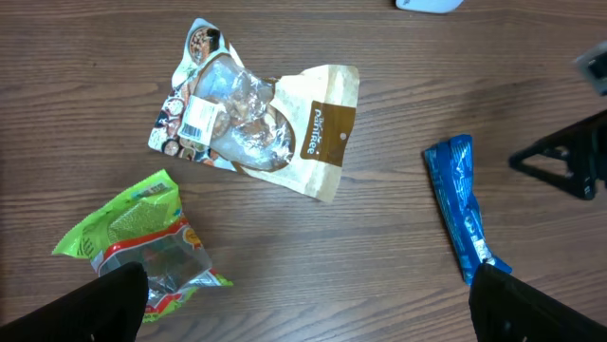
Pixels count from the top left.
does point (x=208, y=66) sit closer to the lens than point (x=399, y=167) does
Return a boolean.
true
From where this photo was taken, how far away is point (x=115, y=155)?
Roughly 357 millimeters from the viewpoint.
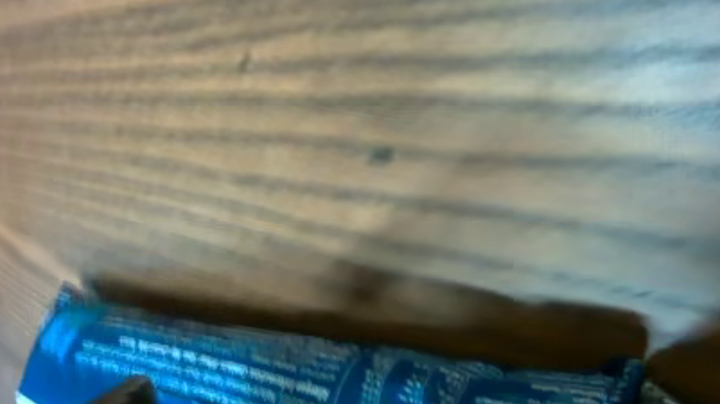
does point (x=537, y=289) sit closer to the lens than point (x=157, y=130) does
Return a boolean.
true
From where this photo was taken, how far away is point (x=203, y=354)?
Roughly 132 millimeters from the viewpoint.
